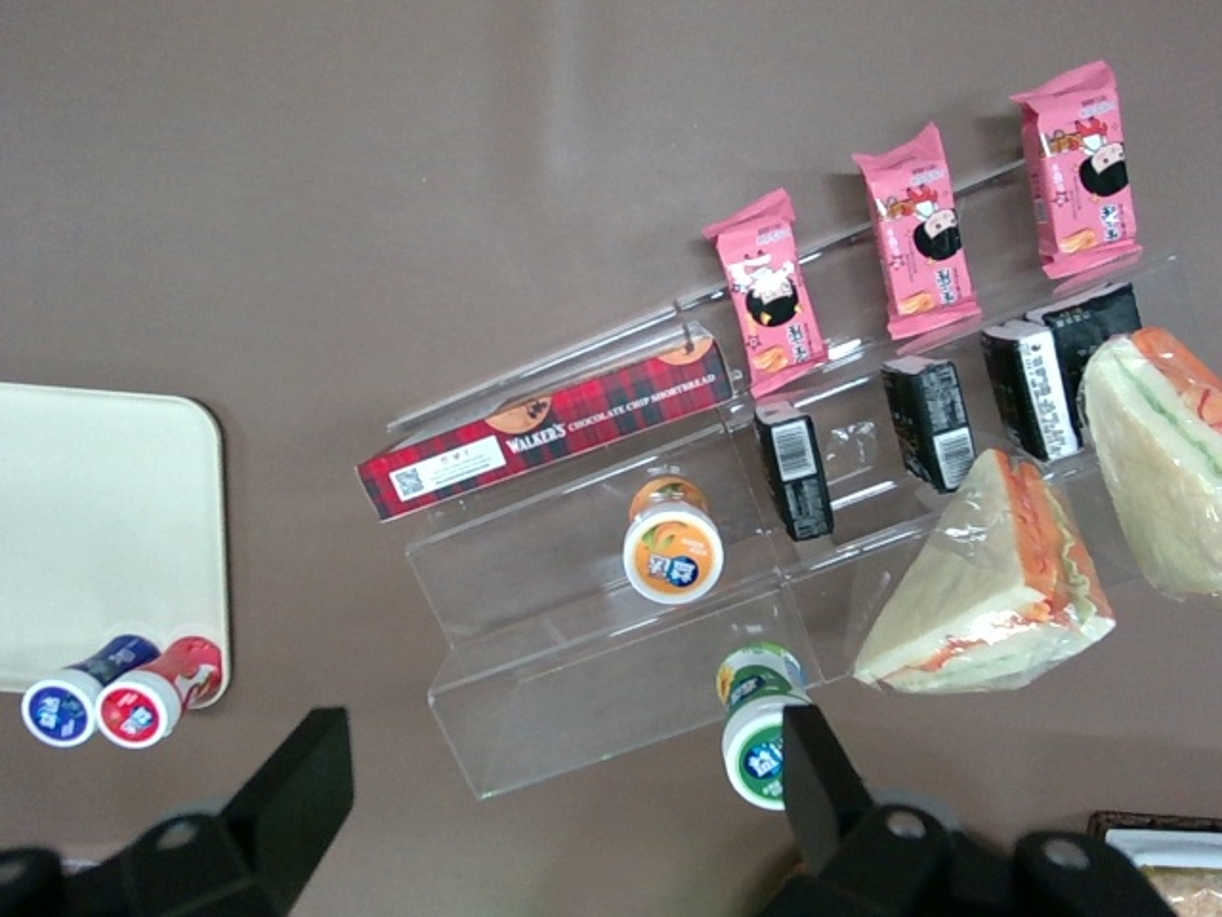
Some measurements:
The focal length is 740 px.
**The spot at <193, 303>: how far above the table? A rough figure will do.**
~0 cm.

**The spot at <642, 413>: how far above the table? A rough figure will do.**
~11 cm.

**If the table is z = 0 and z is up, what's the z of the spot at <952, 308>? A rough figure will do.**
~5 cm.

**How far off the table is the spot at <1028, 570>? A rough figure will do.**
~25 cm.

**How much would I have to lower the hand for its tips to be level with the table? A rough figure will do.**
~42 cm.

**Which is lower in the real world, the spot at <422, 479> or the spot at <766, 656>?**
The spot at <422, 479>.

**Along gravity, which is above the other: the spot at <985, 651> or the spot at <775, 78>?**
The spot at <985, 651>.

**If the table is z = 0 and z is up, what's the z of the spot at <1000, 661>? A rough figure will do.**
~23 cm.

